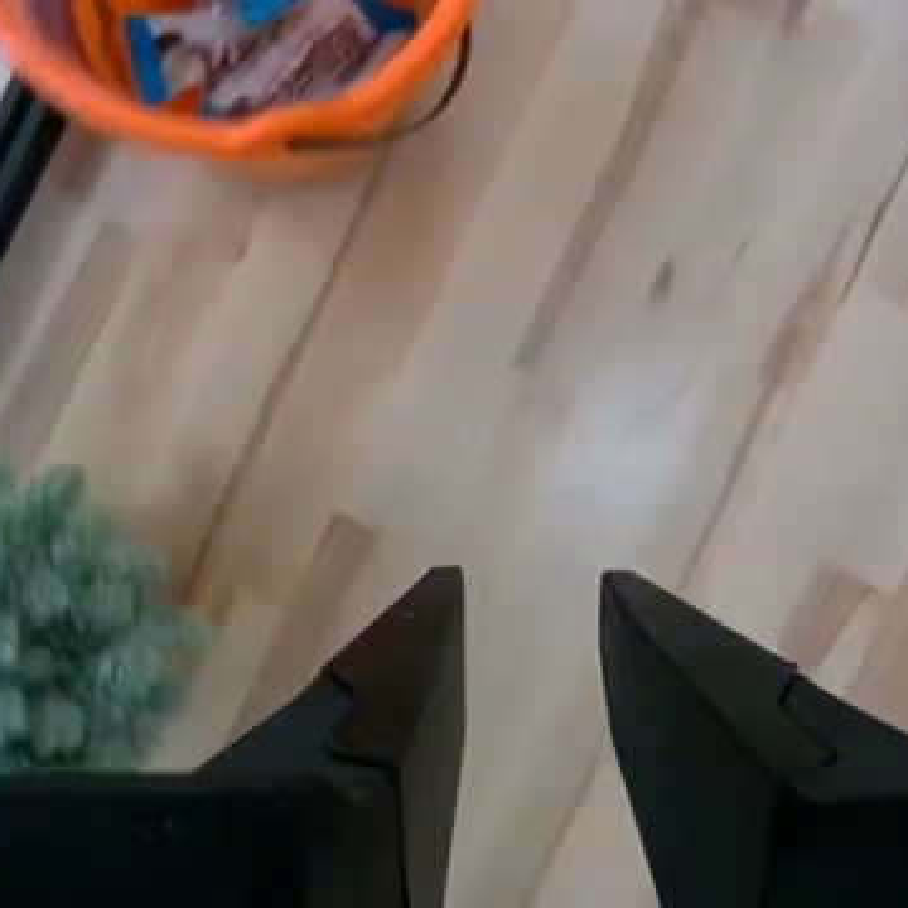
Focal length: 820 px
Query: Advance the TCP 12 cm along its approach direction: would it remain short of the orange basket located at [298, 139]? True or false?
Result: True.
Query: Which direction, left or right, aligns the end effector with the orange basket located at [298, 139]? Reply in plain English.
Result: To line up with the orange basket located at [298, 139], the gripper must shift left.
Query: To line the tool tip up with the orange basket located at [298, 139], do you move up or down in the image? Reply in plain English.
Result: Judging by the wrist camera, the tool tip reaches alignment with the orange basket located at [298, 139] by moving up.
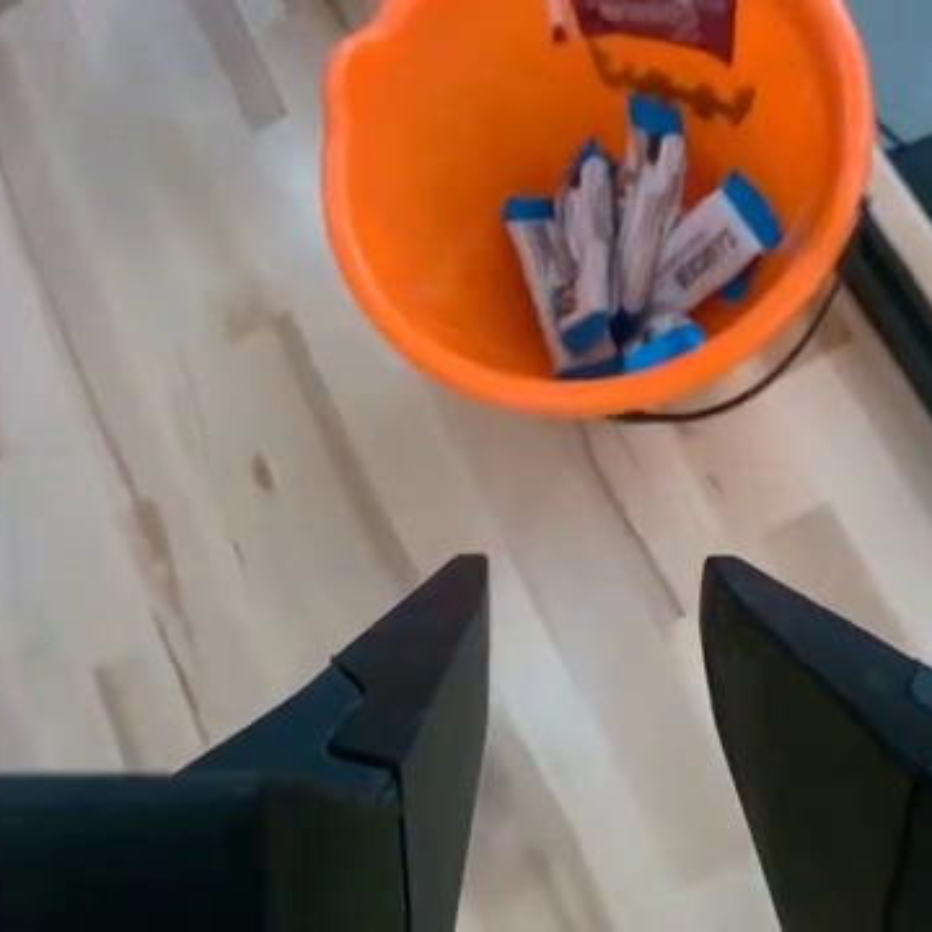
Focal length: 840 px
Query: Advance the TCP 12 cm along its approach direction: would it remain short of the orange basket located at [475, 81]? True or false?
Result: True.
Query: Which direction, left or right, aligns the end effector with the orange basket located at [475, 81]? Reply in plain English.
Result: To line up with the orange basket located at [475, 81], the gripper must shift left.
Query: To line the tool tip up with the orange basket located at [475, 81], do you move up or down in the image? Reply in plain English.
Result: Judging by the wrist camera, the tool tip reaches alignment with the orange basket located at [475, 81] by moving up.
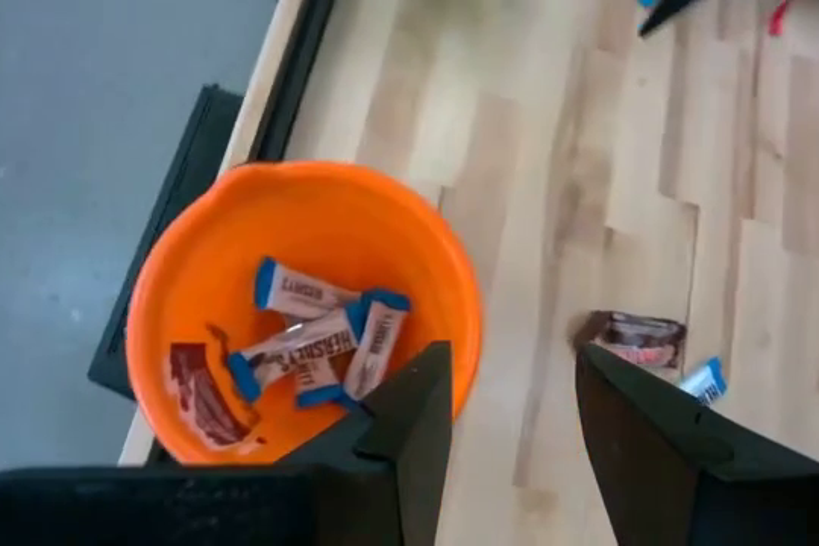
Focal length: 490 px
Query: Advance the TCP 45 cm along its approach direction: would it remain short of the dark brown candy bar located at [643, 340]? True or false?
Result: False.
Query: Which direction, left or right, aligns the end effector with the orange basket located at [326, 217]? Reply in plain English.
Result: To line up with the orange basket located at [326, 217], the gripper must shift left.
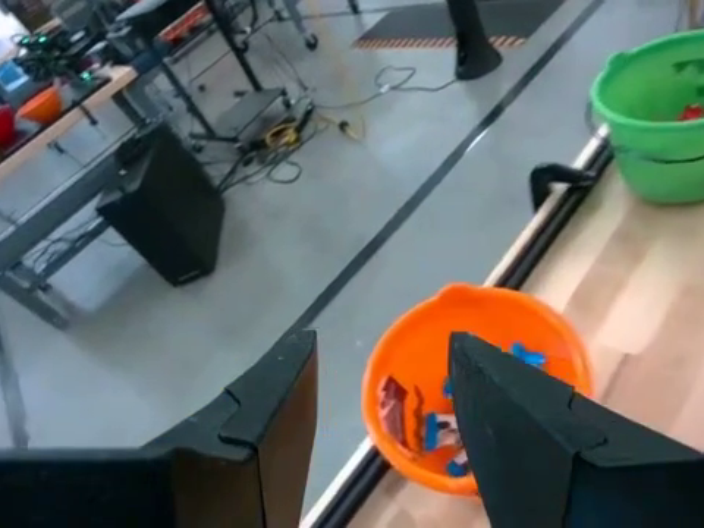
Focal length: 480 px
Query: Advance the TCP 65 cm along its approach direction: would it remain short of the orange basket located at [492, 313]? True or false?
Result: False.
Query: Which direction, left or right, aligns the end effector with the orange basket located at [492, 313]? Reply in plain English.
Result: To line up with the orange basket located at [492, 313], the gripper must shift right.
